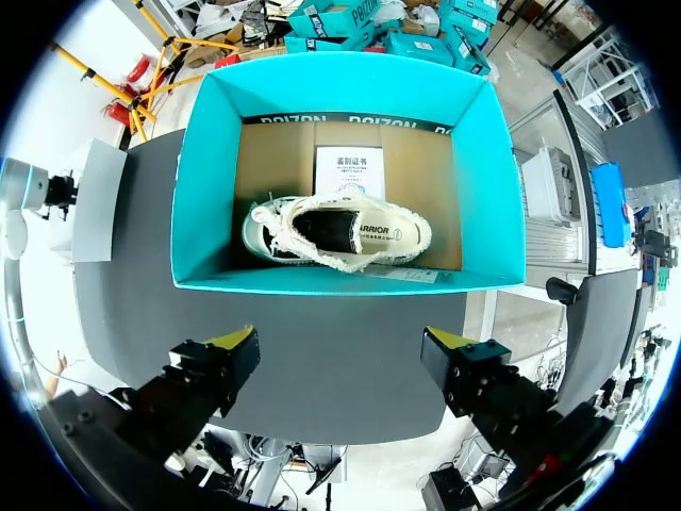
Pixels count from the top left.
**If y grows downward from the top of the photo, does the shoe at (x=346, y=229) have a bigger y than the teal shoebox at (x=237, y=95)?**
yes

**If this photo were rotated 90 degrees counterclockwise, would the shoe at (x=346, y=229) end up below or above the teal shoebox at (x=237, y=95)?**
above

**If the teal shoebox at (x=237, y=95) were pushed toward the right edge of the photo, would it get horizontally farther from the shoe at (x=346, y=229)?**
no

